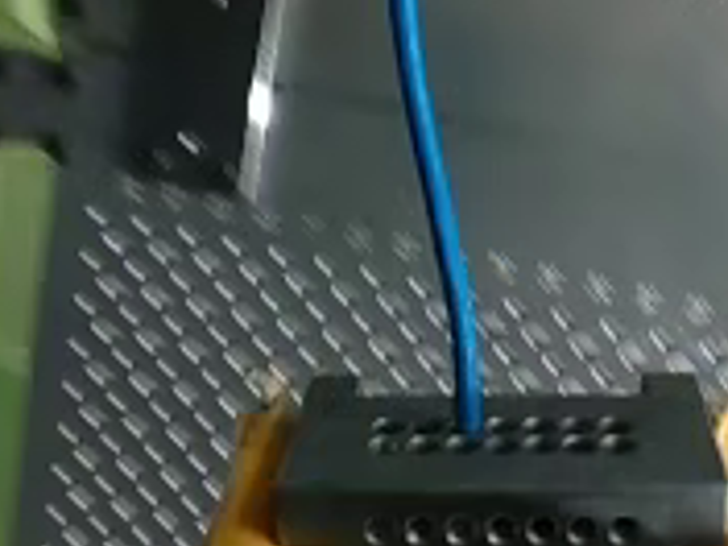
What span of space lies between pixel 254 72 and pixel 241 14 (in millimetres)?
23

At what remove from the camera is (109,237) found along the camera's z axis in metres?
0.53

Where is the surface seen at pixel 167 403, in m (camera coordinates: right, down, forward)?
(-0.083, 0.056, 0.543)

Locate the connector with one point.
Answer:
(502, 477)

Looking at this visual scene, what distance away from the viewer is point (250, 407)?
53.4cm

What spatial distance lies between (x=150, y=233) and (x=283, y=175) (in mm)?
63

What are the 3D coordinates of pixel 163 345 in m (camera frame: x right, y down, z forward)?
(-0.084, 0.031, 0.537)

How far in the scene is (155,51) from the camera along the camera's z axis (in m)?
0.51

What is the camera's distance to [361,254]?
506mm

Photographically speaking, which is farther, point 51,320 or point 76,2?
point 51,320

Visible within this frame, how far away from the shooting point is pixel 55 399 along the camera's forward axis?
55.6 centimetres

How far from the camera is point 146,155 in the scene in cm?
51.7

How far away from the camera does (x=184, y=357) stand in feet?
1.76

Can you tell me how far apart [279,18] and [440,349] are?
0.480ft

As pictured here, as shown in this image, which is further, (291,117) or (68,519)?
(68,519)

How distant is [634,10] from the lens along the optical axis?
1.505ft

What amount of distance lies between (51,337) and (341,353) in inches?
5.04
